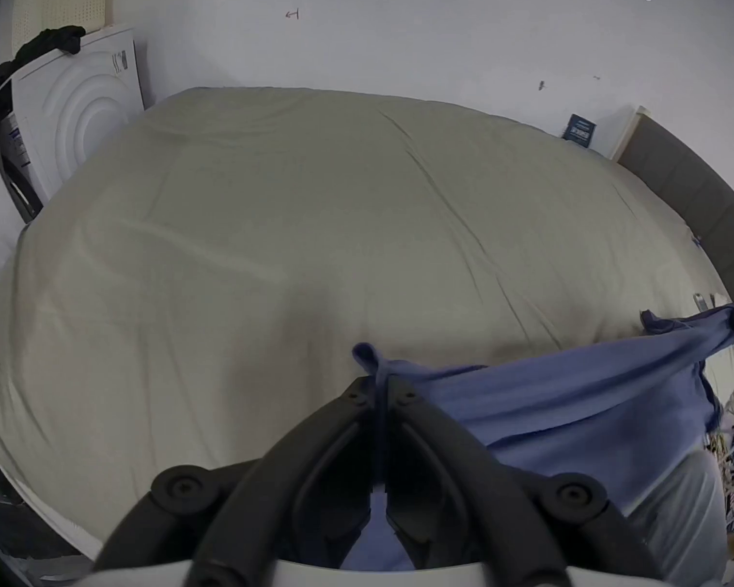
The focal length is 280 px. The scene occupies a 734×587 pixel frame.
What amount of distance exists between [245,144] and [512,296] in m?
0.51

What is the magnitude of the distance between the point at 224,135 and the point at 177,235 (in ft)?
0.98

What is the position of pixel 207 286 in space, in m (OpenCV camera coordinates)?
(-0.169, -0.004, 0.261)

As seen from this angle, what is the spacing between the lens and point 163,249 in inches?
10.98

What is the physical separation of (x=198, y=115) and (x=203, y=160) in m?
0.28

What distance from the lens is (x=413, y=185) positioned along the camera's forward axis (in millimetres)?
404

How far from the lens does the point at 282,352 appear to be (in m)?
0.24

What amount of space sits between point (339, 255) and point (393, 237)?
74 millimetres

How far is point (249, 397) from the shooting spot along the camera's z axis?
0.21m

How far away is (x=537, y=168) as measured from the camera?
539 mm

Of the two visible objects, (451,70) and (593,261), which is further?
(451,70)

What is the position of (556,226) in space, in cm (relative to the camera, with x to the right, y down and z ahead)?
(33.8, -11.3, 40.1)

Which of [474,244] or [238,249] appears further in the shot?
[474,244]

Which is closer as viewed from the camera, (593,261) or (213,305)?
(213,305)

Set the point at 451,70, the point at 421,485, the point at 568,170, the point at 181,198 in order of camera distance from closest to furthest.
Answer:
the point at 421,485, the point at 181,198, the point at 568,170, the point at 451,70

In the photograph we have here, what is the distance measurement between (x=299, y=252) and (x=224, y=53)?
979 mm

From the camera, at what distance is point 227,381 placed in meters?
0.21

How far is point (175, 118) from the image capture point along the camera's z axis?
503 mm

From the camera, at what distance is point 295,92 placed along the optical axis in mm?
666

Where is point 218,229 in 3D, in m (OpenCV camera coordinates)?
(-0.188, -0.076, 0.308)

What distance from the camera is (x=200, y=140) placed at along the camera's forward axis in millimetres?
435

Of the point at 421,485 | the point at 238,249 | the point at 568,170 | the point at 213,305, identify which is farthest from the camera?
the point at 568,170

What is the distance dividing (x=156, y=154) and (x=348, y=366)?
1.813 feet
